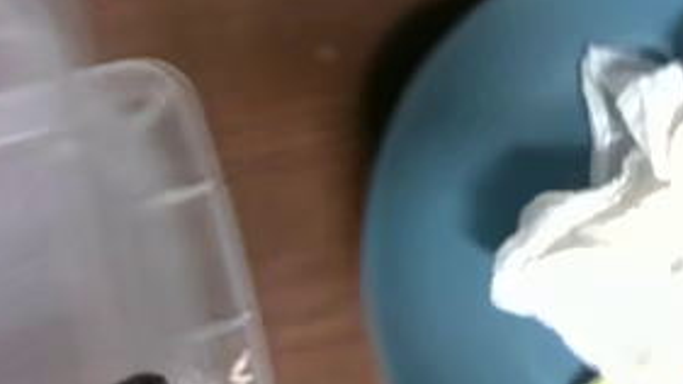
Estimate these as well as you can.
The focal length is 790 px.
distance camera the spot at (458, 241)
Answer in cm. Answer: 24.8 cm
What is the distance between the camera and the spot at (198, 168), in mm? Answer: 282 mm
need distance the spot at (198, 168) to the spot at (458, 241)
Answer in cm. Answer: 9.3 cm
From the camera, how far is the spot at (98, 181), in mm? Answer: 276 mm
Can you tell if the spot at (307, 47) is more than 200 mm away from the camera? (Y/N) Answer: Y
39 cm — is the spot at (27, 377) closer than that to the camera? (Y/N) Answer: Y
